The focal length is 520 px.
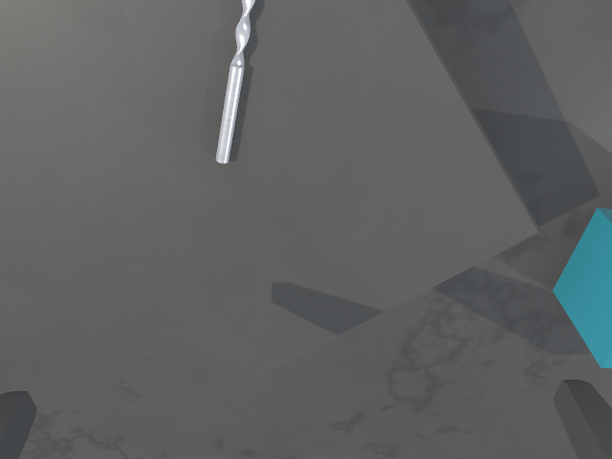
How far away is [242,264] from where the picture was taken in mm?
157

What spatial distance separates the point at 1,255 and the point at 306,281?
5.27 inches

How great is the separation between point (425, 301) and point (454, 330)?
24 millimetres

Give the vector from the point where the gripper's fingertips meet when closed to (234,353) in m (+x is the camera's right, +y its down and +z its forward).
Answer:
(-0.023, 0.009, 0.073)

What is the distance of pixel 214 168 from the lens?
0.455 ft

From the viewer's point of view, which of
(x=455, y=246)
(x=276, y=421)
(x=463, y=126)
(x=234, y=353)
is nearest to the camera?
(x=463, y=126)

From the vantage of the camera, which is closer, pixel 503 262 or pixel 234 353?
pixel 234 353

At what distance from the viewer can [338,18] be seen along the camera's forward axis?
0.12m

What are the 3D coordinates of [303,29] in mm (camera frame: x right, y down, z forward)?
(-1, -46, 119)

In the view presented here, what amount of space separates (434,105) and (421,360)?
0.16m

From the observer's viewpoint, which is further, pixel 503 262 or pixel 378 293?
pixel 503 262

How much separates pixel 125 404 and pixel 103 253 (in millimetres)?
142

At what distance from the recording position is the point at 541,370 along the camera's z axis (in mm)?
258

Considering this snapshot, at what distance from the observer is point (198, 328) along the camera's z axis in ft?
0.56

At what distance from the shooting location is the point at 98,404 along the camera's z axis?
26.5cm

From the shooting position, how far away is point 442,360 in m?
0.25

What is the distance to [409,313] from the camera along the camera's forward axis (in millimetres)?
234

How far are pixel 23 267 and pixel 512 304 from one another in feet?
0.69

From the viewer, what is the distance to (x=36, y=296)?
0.736 ft

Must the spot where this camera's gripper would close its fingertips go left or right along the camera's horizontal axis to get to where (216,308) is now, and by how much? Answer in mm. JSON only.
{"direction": "left", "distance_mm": 27}

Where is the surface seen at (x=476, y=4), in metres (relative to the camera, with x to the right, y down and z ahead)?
(0.053, -0.070, 0.161)

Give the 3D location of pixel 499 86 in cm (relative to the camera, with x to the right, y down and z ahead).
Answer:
(6.6, -4.8, 17.6)

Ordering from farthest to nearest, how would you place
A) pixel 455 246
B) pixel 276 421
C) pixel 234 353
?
1. pixel 276 421
2. pixel 234 353
3. pixel 455 246

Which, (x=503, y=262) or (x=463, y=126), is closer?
(x=463, y=126)

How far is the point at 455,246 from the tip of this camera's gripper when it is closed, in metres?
0.07

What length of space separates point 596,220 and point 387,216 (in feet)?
0.35

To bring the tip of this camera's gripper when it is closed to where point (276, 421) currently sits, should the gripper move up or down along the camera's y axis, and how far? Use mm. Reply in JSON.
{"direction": "down", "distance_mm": 68}
